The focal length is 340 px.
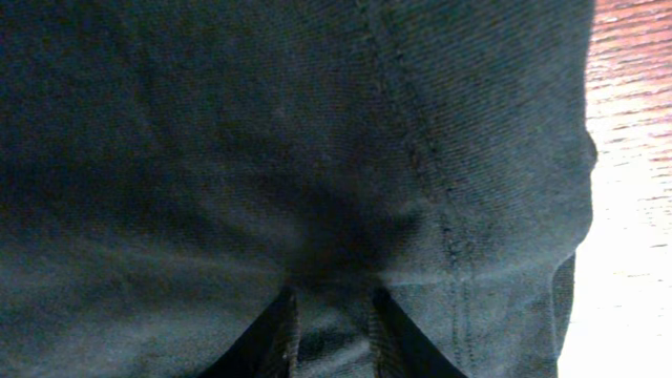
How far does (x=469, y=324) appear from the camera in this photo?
9.7 centimetres

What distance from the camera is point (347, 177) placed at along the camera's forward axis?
0.271ft

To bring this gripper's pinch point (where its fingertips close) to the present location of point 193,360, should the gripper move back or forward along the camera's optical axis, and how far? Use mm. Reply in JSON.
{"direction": "forward", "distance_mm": 19}

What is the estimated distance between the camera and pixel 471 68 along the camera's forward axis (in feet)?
0.225

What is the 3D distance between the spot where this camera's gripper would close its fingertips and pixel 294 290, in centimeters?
1.2

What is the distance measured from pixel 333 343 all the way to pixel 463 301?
0.040 metres

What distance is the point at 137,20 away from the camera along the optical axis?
2.75 inches

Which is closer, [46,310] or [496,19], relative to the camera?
[496,19]

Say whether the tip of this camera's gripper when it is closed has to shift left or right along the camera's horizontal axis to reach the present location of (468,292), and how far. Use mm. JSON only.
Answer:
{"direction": "right", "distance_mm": 37}

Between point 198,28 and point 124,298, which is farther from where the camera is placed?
point 124,298

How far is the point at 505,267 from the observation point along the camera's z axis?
0.287 ft

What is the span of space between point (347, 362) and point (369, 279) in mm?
33

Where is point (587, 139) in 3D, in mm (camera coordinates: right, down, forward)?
(57, -11, 75)

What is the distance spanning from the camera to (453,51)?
0.068 meters

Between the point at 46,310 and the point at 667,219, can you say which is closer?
the point at 667,219

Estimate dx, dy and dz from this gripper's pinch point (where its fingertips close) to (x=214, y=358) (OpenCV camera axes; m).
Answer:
(-0.039, 0.022, 0.018)

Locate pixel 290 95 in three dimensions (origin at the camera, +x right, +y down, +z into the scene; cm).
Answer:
(-0.9, -2.0, 7.5)

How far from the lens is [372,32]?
6.8 centimetres

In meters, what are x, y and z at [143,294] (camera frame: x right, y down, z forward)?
(-0.057, 0.032, 0.101)

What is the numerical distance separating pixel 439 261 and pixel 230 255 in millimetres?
54

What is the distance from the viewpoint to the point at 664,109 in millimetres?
71

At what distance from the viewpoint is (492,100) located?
0.071 meters

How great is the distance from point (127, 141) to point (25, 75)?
0.024 metres

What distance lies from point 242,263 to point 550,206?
79mm

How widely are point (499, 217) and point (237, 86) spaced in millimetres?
67
